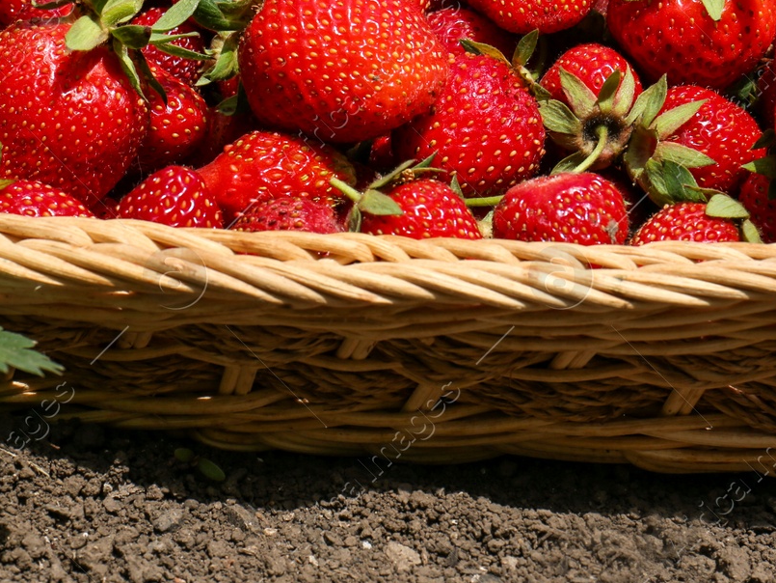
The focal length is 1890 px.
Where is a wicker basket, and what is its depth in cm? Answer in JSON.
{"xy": [452, 305], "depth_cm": 32.2}
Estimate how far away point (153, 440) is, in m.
0.367
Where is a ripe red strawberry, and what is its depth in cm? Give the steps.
Location: (339, 55)
Edge pixels: (241, 45), (447, 64)
Apparent size = sqrt((447 - 241)^2 + (64 - 45)^2) = 207 px
True size ≈ 3.9 cm
Depth = focal length * true size / apparent size = 1890 * 3.9 / 207 = 35.6 cm
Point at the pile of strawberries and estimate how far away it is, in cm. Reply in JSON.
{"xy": [383, 67], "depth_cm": 35.0}
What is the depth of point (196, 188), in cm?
36.0
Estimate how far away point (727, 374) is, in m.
0.340
